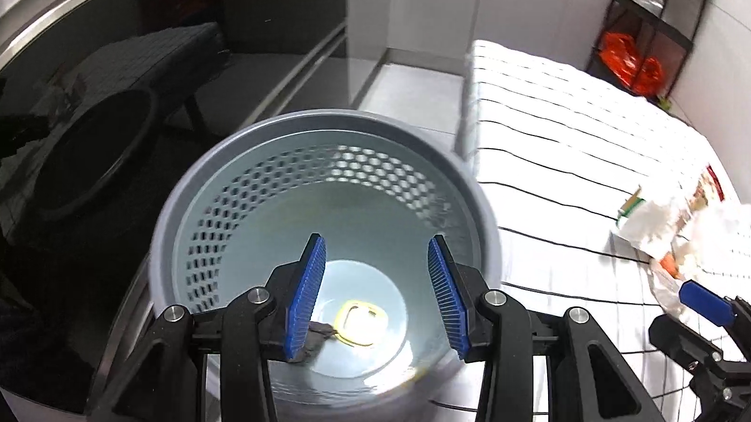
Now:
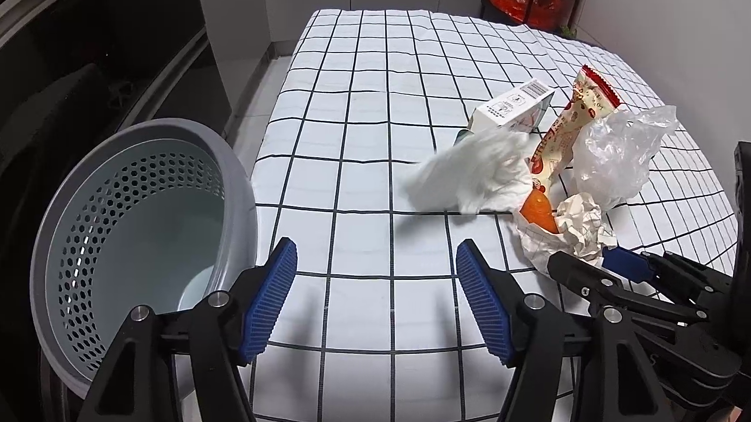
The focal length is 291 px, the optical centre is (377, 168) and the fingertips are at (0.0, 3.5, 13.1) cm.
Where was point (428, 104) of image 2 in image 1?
[598, 165]
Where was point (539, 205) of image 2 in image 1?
[670, 260]
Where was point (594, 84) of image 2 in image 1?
[711, 180]
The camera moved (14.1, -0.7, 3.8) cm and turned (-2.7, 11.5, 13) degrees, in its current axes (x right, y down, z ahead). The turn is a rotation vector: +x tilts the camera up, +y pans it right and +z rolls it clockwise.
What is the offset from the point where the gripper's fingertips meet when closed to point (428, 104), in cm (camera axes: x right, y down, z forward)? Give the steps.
Match in image 1: (598, 165)
Lens distortion: too large to triangulate
Estimated depth ≈ 28.5 cm
Right of the camera ≈ 5.1 cm
Down from the camera ≈ -6.4 cm
Offset = (right, down, depth) − fingertips = (5.1, -6.4, 28.5) − (0.0, 3.5, 13.1) = (5.1, -9.9, 15.4) cm
Would the fingertips close on that exact spot? no
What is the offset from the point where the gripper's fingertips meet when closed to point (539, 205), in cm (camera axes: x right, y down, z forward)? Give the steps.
Match in image 1: (670, 260)
Lens distortion: too large to triangulate
Estimated depth ≈ 18.0 cm
Right of the camera ≈ 11.3 cm
Down from the camera ≈ 2.6 cm
Offset = (right, down, depth) − fingertips = (11.3, 2.6, 18.0) − (0.0, 3.5, 13.1) = (11.3, -0.9, 4.9) cm
Would the fingertips close on that exact spot? no
